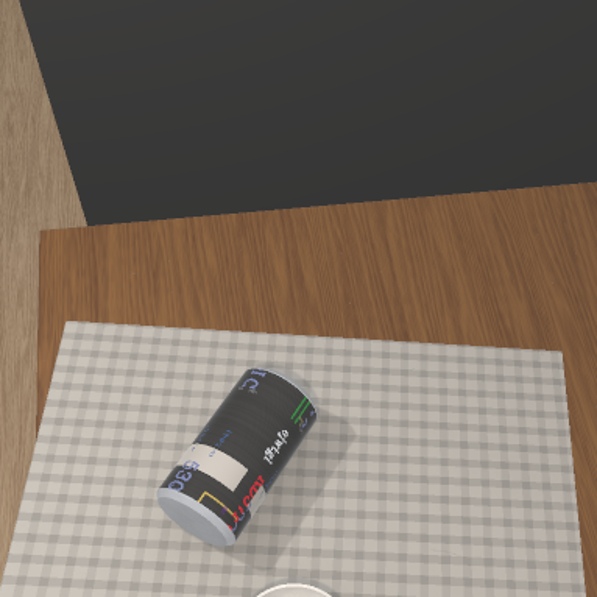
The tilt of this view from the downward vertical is 36 degrees.
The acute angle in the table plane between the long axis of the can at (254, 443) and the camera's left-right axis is 59 degrees.
